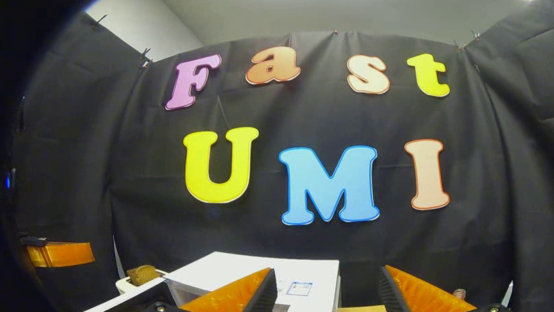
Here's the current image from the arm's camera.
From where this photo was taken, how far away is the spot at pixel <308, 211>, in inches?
27.9 inches
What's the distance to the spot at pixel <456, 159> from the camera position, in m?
0.624 meters
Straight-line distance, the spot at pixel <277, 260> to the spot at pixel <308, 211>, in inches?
8.9 inches
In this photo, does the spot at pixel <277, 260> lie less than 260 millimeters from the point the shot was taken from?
no
